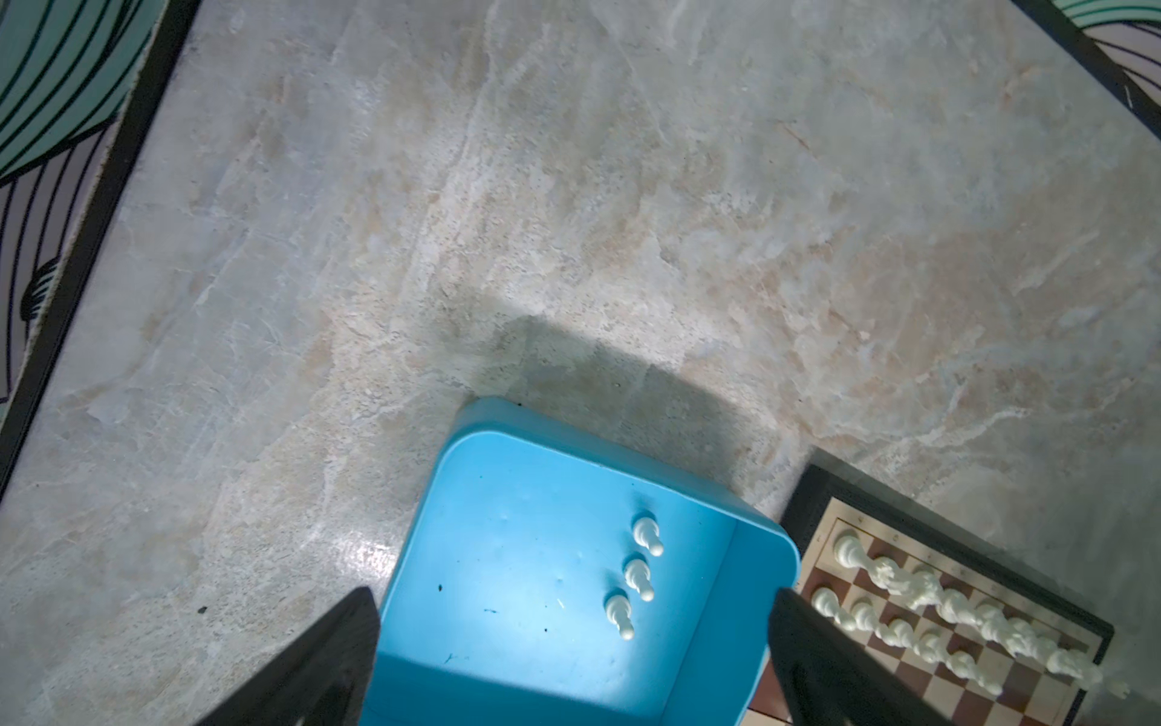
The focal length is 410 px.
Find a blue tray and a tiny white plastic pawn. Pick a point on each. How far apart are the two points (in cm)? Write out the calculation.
Blue tray: pixel (502, 646), depth ≈ 24.1 cm
Tiny white plastic pawn: pixel (618, 608), depth ≈ 24.2 cm
Gap in the image plane ≈ 7.2 cm
Depth gap = 24.2 - 24.1 = 0.1 cm
Straight-line distance = sqrt(gap in the image plane^2 + depth gap^2) = sqrt(7.2^2 + 0.1^2) = 7.2 cm
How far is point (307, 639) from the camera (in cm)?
7.5
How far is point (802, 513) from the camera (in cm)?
25.4
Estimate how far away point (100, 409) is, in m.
0.198
